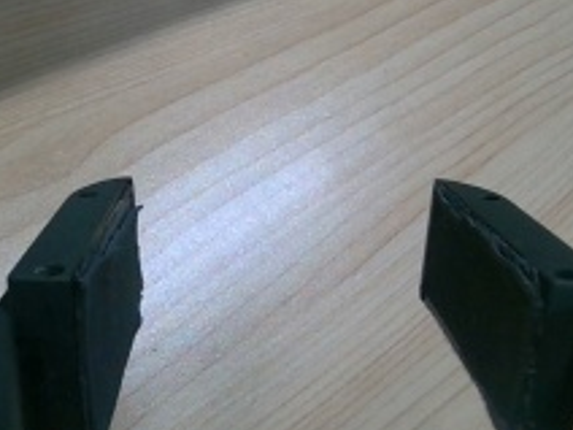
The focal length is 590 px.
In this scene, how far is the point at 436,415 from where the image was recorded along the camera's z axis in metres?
0.162

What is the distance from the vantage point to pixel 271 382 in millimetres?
152

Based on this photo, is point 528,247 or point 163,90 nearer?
point 528,247

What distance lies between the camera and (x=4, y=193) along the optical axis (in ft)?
0.502

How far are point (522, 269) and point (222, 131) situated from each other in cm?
11.9

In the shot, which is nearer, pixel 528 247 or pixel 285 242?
pixel 528 247

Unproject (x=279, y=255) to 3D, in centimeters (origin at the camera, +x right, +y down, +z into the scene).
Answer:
(-0.2, 1.2, 17.0)

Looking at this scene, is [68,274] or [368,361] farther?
[368,361]

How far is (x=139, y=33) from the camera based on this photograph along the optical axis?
0.193 m

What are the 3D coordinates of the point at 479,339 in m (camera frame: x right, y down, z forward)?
(0.031, 0.020, 0.096)

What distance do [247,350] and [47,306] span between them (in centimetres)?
8.5

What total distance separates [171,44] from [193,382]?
0.112 m

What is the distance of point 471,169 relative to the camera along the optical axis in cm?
21.0

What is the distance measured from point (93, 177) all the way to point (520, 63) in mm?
178

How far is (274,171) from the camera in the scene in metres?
0.183

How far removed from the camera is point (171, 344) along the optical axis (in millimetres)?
148

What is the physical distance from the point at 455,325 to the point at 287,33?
0.141m

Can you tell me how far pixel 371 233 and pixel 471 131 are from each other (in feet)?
0.213

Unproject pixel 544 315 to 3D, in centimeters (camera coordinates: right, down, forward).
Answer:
(3.4, 1.3, 7.9)

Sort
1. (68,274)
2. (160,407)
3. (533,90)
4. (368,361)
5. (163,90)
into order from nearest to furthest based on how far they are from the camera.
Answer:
(68,274), (160,407), (368,361), (163,90), (533,90)

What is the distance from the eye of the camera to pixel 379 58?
223mm

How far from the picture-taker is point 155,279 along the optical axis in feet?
0.508

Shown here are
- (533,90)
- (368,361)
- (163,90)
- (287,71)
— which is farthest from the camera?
(533,90)
